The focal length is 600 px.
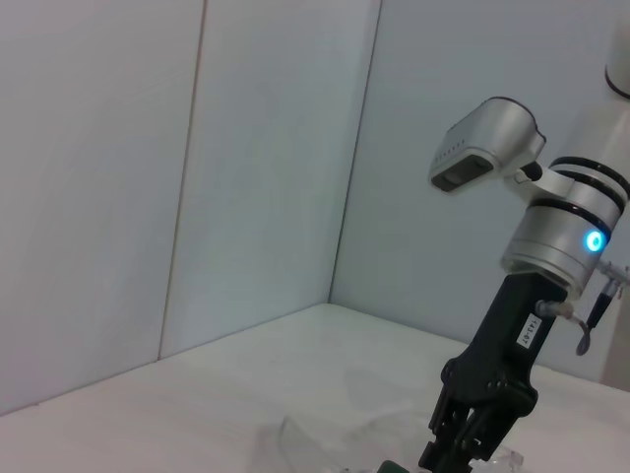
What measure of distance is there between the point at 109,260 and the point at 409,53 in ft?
1.88

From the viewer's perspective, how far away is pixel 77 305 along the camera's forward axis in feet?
1.64

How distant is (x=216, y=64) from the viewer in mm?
585

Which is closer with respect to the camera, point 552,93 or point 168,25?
point 168,25

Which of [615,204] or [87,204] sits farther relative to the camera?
[87,204]

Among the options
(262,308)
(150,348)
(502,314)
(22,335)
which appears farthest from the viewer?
(262,308)

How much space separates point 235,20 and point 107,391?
372mm

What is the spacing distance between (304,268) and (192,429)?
16.06 inches

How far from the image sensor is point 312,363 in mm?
685

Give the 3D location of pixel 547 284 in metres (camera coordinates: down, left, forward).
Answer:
(0.029, -0.156, 0.393)

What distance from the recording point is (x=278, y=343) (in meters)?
0.73

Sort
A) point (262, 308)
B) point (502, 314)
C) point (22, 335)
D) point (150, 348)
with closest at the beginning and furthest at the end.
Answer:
point (502, 314), point (22, 335), point (150, 348), point (262, 308)

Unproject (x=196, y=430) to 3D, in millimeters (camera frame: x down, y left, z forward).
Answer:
(156, 91, 491)

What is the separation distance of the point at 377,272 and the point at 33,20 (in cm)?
64.0

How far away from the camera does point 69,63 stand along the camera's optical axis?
43.8 cm

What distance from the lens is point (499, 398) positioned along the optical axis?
0.37 m

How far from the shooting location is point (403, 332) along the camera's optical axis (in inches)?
34.36

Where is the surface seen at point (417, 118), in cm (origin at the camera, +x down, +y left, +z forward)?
(-17.9, -16.2, 89.3)

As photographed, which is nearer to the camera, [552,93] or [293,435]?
[293,435]

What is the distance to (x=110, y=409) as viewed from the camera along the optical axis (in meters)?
0.50

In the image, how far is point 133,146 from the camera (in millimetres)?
513

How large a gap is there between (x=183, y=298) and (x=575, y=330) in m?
0.53

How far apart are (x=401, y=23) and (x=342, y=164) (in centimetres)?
22.4
